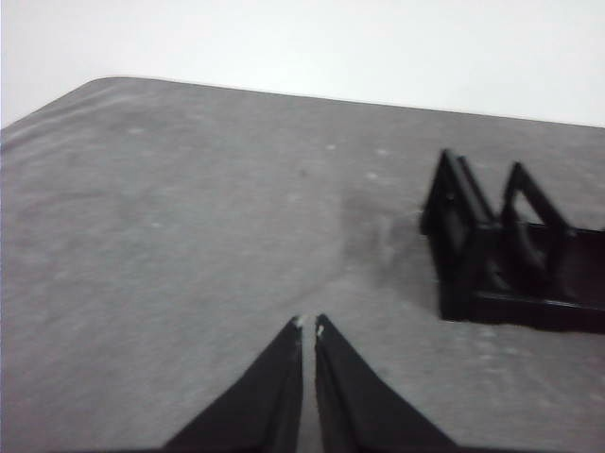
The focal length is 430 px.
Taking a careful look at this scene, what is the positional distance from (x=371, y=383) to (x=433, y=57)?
0.676 m

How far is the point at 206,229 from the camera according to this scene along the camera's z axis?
1.189ft

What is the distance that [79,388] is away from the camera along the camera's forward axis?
0.230 metres

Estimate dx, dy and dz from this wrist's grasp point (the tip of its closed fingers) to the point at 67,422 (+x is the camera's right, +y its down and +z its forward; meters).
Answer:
(-0.121, 0.068, 0.090)

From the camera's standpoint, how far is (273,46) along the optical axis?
2.200 ft

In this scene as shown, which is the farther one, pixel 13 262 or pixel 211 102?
pixel 211 102

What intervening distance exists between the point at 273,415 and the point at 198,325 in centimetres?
20.8

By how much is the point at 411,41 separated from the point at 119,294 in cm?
56.7

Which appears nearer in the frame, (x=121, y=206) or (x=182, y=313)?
(x=182, y=313)

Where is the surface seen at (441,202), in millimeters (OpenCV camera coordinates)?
(107, -20, 347)

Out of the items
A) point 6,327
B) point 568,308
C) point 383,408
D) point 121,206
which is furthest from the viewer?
point 121,206

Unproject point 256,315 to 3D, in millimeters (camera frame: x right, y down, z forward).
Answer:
(-35, 59, 284)

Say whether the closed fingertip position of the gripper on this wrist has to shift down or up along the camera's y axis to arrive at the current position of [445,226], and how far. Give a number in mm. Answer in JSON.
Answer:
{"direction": "up", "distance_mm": 29}

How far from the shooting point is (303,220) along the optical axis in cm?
38.8

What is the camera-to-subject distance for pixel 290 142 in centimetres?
53.9

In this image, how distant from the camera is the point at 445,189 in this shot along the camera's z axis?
33.8 centimetres

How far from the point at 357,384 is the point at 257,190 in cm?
35.5

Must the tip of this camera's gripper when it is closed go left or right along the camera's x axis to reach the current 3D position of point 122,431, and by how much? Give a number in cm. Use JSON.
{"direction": "left", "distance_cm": 9.3}

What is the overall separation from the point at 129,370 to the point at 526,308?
25.4cm

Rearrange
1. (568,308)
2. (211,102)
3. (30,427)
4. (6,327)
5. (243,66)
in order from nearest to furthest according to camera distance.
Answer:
(30,427) < (6,327) < (568,308) < (211,102) < (243,66)

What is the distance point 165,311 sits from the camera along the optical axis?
28.1 centimetres

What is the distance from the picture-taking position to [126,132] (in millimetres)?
516

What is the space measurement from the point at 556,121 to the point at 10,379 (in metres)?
0.785

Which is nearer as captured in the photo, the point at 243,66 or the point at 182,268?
the point at 182,268

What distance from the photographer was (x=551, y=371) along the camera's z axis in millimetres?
269

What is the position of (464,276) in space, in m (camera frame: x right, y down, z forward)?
(0.100, 0.033, 0.279)

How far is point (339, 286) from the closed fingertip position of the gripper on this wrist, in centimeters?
19.6
